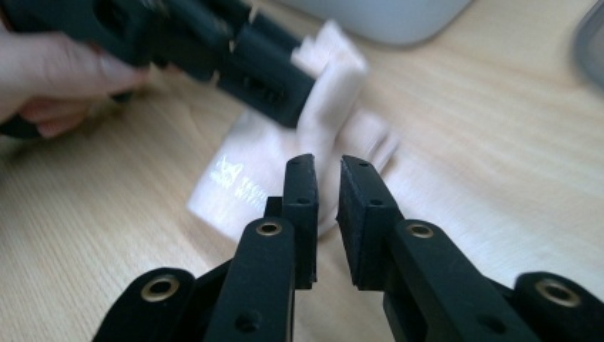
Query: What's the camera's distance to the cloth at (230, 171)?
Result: 12.1 cm
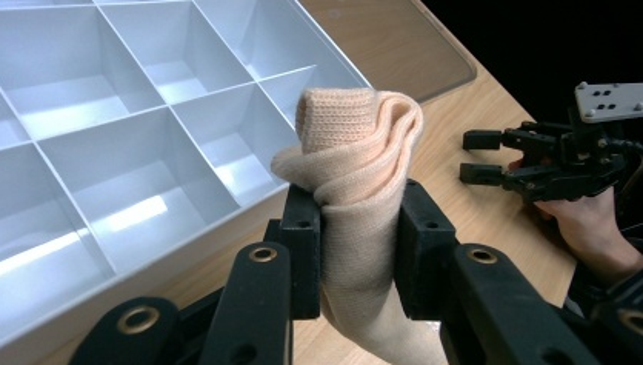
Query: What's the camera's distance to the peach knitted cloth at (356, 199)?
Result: 8.3 cm
